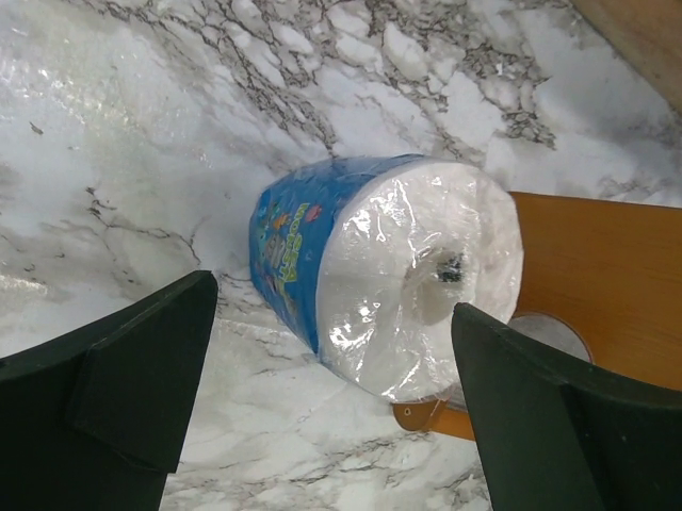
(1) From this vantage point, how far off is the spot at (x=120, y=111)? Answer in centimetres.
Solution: 20.0 cm
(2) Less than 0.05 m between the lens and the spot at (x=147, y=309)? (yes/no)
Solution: no
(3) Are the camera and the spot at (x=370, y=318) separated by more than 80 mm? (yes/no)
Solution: yes
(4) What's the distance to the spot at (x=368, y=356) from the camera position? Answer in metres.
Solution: 0.172 m
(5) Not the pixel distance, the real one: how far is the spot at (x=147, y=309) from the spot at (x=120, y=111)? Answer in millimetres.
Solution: 131 mm
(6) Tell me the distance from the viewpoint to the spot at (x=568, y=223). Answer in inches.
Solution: 10.2 in
